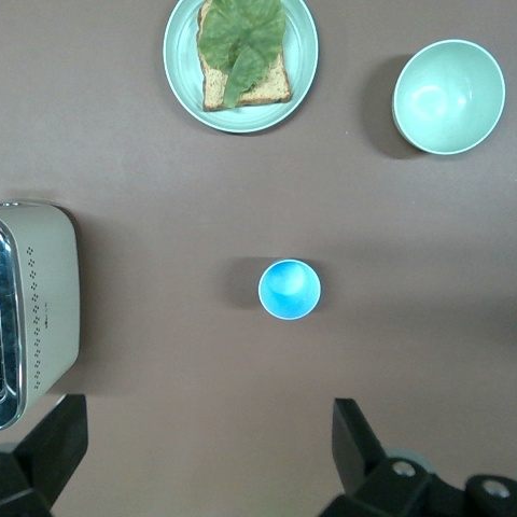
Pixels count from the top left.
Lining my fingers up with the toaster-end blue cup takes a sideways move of nine centimetres to the right.
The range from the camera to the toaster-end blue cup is sixty centimetres.
